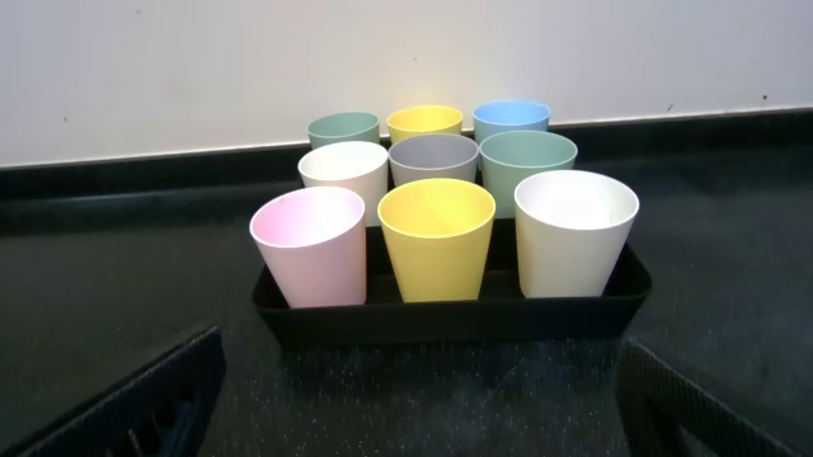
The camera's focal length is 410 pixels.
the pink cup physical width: 6.6 centimetres
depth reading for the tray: 27.4 centimetres
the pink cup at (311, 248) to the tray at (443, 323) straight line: 10.1 centimetres
